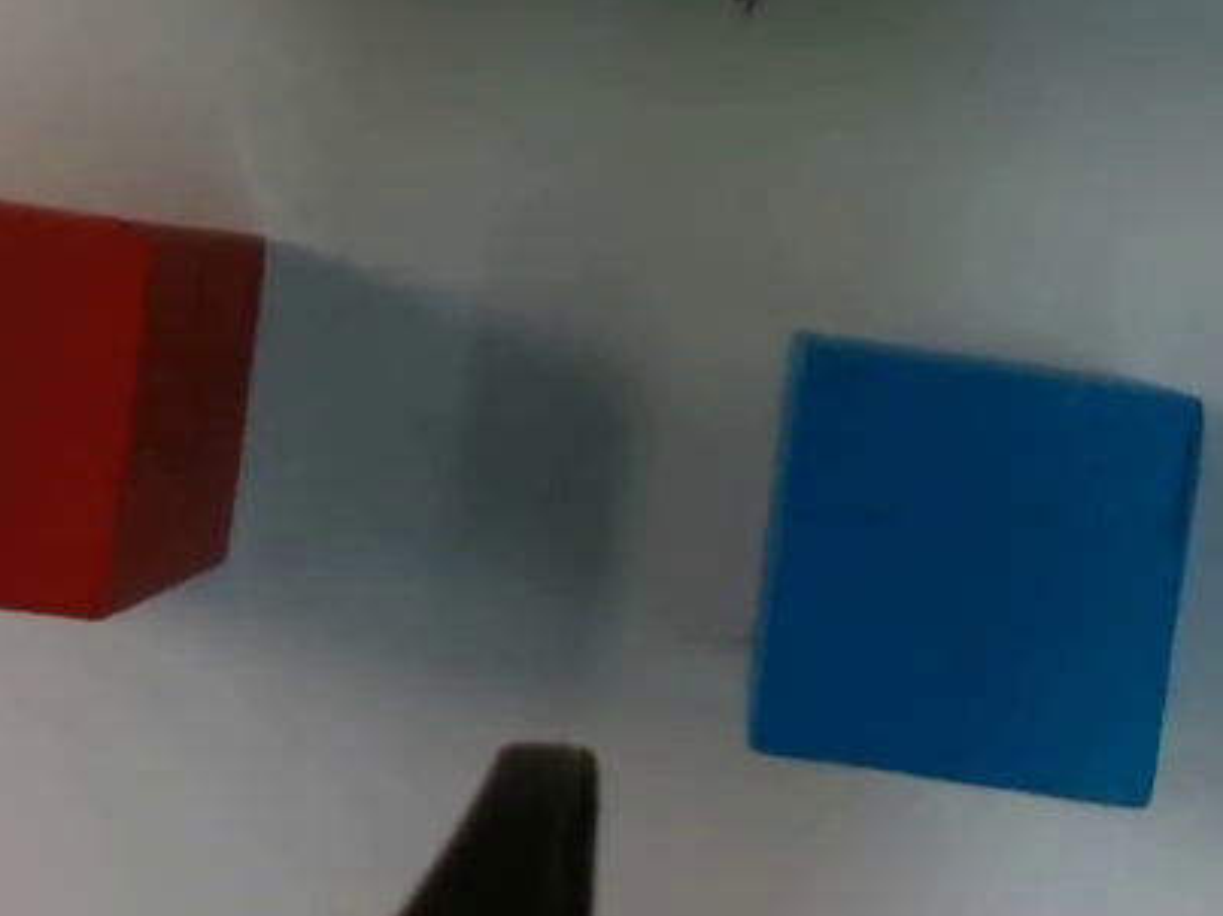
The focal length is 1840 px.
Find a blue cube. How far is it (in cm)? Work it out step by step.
Position in the image: (978, 544)
Edge pixels: (944, 776), (1002, 365)
Apparent span = √((1002 − 944)² + (776 − 365)²) = 415 px
True span ≈ 5.0 cm
Distance from the camera = focal length × true span / apparent span = 1840 × 5.0 / 415 = 22.2 cm
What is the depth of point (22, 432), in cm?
22.7
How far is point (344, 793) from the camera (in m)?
0.279
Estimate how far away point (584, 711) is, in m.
0.277
